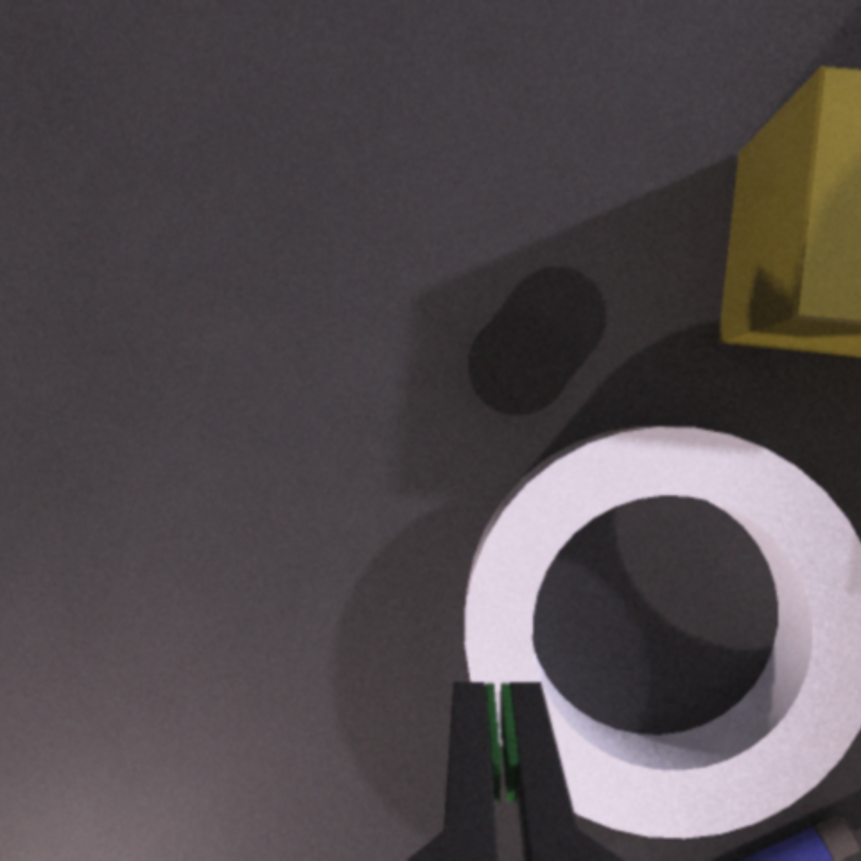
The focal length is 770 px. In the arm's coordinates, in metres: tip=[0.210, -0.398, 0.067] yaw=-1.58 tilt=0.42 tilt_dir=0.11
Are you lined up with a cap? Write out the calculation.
Cap: at (519, 365)
Where the gripper would land: (492, 618)
Offset right in the picture ≈ 0.008 m
Offset up in the picture ≈ 0.071 m
Picture right, in the arm's axes = (cos(yaw), sin(yaw)) = (cos(-1.58), sin(-1.58)) = (-0.009, -1.000)
Picture up, in the arm's axes = (-sin(yaw), cos(yaw)) = (1.000, -0.009)
Move = offset right · picture right + offset up · picture up = 0.008 · (-0.009, -1.000) + 0.071 · (1.000, -0.009) = (0.071, -0.009) m
New position = tip + move = (0.210, -0.398) + (0.071, -0.009) = (0.281, -0.407) m
Distance to move = √(0.071² + (-0.009)²) = 0.072 m
Lined up (within 0.02 m)? 0.072 ≥ 0.02, so no
